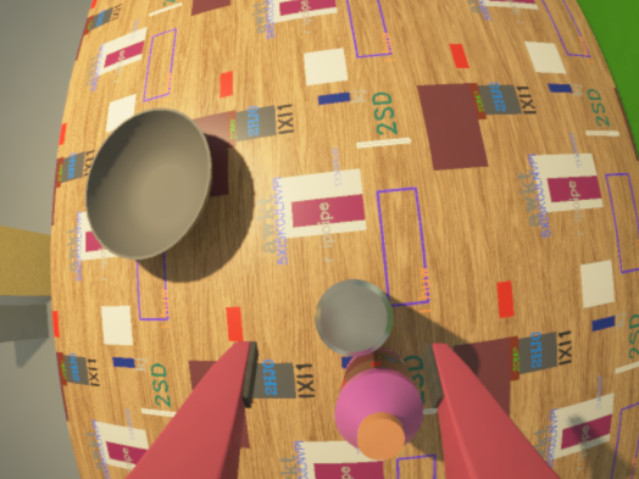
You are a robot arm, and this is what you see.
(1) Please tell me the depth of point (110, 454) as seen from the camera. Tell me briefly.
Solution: Its depth is about 383mm.
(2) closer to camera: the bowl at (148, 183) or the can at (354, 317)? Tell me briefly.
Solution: It's the can.
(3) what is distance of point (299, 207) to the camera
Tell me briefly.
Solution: Around 388mm.
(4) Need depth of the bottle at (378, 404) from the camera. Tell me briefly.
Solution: It's about 226mm away.
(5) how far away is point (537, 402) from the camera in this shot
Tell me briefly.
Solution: Close to 325mm.
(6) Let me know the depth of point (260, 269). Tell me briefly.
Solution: 385mm or so.
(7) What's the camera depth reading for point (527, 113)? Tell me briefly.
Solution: 365mm from the camera.
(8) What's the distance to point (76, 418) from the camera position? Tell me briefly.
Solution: Looks like 396mm.
